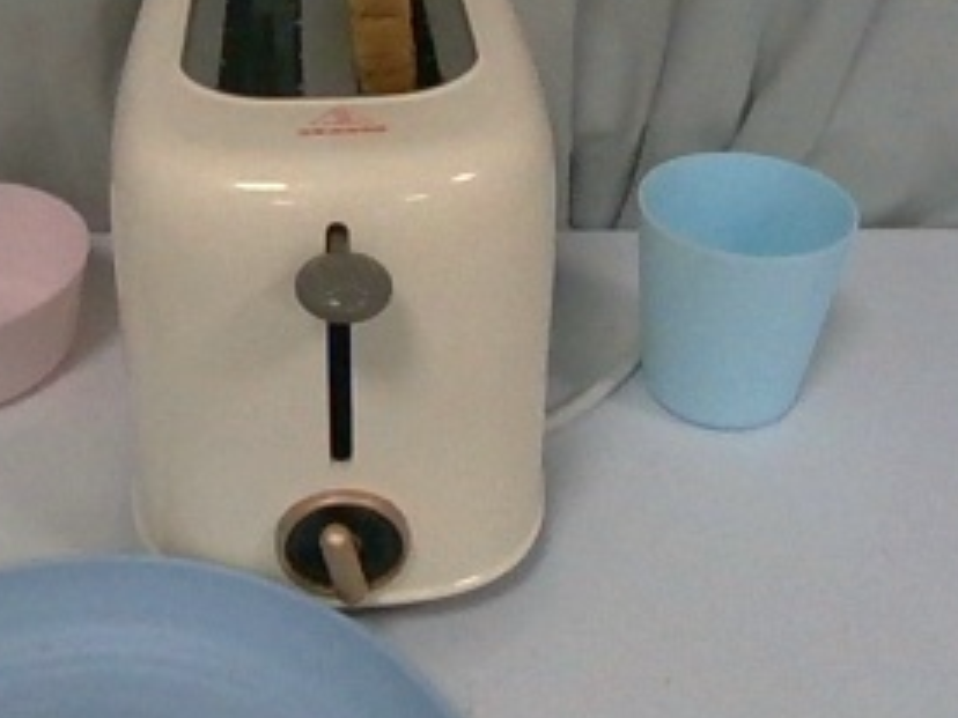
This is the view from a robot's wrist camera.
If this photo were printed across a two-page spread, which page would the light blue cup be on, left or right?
right
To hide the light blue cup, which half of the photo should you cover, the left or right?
right
